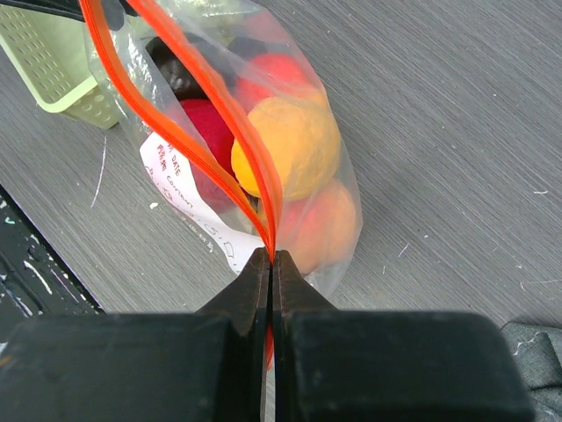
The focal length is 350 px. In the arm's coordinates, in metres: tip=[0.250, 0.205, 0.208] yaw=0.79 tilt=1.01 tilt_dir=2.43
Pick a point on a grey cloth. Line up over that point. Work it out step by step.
Grey cloth: at (536, 346)
Spot straight below the gripper: (295, 259)
Error right in the image ≈ 0.215 m
Error up in the image ≈ -0.077 m
Image right, in the arm's axes = (cos(yaw), sin(yaw)) = (cos(0.79), sin(0.79)) = (0.704, 0.710)
Image up, in the arm's axes = (-sin(yaw), cos(yaw)) = (-0.710, 0.704)
Move = error right × image right + error up × image up = 0.215 × (0.704, 0.710) + (-0.077) × (-0.710, 0.704) = (0.206, 0.098) m
Target = tip + move = (0.250, 0.205) + (0.206, 0.098) = (0.456, 0.303) m
Length of the move = √(0.206² + 0.098²) = 0.228 m
Lined up before the move (within 0.02 m)? 0.228 ≥ 0.02, so no
